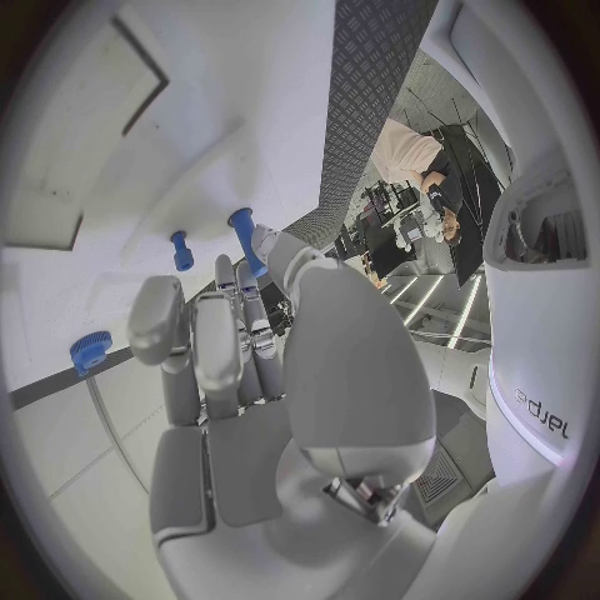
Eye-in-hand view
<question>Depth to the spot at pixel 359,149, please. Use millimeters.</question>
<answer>143 mm</answer>
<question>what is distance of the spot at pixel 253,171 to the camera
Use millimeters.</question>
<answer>96 mm</answer>
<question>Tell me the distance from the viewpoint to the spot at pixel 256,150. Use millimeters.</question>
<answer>83 mm</answer>
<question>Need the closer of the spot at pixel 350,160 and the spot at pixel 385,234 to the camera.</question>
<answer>the spot at pixel 350,160</answer>
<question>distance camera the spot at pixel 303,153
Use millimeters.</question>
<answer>106 mm</answer>
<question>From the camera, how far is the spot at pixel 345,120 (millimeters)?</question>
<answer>98 mm</answer>
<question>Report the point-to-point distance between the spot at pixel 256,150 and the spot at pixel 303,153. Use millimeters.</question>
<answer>40 mm</answer>
